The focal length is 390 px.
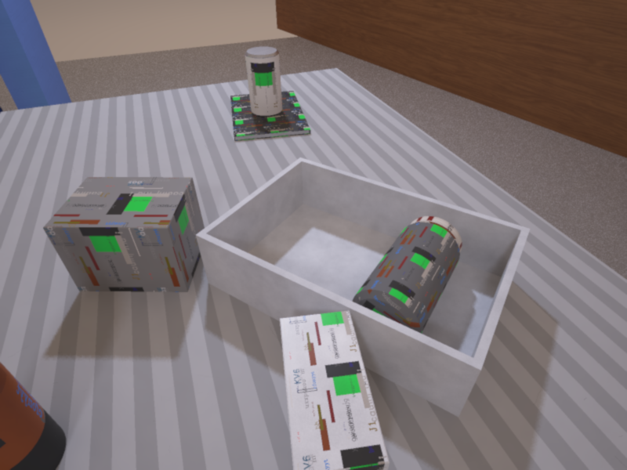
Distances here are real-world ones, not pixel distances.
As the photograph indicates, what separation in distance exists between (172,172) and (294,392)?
495 millimetres

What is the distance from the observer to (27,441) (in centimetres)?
28.4

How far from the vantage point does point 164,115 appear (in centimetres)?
85.2

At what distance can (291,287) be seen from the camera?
0.376 meters

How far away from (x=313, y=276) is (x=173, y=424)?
0.695ft

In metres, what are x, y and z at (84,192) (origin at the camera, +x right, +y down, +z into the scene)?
(-0.261, -0.049, 0.448)

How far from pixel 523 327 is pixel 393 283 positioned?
0.166 metres

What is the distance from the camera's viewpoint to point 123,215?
41.4cm

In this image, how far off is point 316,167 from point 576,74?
8.333ft

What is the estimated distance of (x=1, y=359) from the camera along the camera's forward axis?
0.392 m

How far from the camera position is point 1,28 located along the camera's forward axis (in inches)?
58.49

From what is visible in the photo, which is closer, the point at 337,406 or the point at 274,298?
the point at 337,406

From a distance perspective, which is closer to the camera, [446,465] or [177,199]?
[446,465]

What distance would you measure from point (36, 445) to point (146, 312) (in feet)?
0.532

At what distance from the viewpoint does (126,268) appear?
0.435 metres

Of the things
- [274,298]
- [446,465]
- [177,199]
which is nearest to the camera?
[446,465]

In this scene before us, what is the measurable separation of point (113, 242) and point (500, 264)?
0.432 metres

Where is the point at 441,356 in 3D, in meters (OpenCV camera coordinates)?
(0.102, 0.097, 0.312)

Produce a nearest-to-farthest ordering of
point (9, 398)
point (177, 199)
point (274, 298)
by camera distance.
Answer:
point (9, 398) → point (274, 298) → point (177, 199)

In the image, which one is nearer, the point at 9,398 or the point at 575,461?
the point at 9,398

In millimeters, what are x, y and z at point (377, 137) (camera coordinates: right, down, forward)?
(124, -189, 762)

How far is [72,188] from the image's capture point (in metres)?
0.632

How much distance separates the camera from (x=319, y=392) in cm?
28.6
